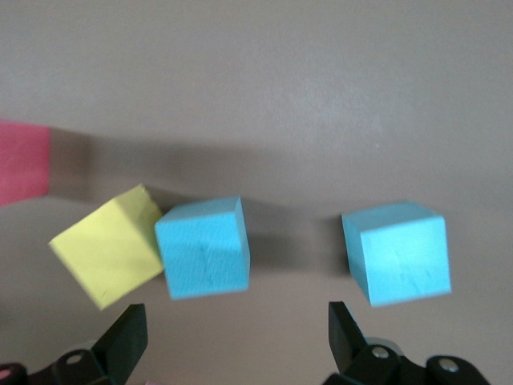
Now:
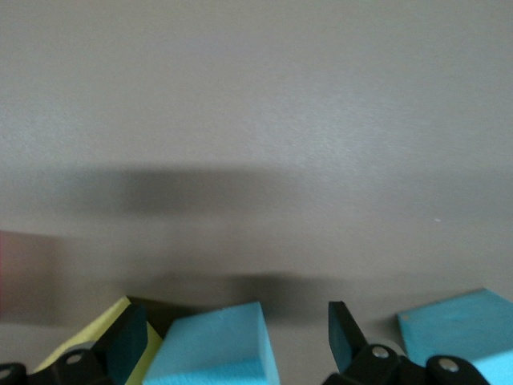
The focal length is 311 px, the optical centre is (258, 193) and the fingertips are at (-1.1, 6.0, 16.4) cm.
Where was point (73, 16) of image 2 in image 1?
out of view
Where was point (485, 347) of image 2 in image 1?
[396, 219]
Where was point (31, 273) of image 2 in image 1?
[71, 162]
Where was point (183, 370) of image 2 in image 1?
[182, 218]
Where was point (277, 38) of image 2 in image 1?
out of view
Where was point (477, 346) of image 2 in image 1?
[390, 220]
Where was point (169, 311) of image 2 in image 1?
[173, 196]
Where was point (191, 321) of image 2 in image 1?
[189, 204]
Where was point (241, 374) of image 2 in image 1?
[220, 226]
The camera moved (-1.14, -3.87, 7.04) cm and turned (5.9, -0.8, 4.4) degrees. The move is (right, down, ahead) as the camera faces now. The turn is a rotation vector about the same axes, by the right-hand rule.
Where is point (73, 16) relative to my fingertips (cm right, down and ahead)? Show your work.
In image 1: out of view, so can't triangulate
Depth by eye ≈ 18.2 cm
Right of the camera ≈ -11.0 cm
Down from the camera ≈ -10.5 cm
Offset = (right, down, depth) - fingertips = (-11.0, -10.5, 18.2) - (-1.1, 6.0, 16.4) = (-9.9, -16.5, 1.8) cm
If I closed now, would that point be between the fingertips? no
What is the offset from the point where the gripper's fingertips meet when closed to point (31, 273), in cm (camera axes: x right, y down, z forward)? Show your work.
In image 1: (71, 162)
Lens distortion: small
With the camera's turn undone = (71, 162) rotated by (-5.9, 0.8, -4.4) degrees = (77, 208)
Parallax in y = 208 - 273 = -65 px
Pixels from centre = 208 - 193 = 15 px
Depth = (focal length * move down - pixels from centre * move ahead) / parallax = (311 * (-3.87) - 15 * 7.04) / (-65) = (-1203.57 - 105.6) / (-65) = -1309.17 / (-65) = 20.1 cm
Right of the camera ≈ -14.8 cm
Down from the camera ≈ 5.3 cm
Offset = (right, down, depth) - fingertips = (-14.8, 5.3, 20.1) - (-1.1, 6.0, 16.4) = (-13.7, -0.7, 3.7) cm
If I closed now, would that point be between the fingertips? no
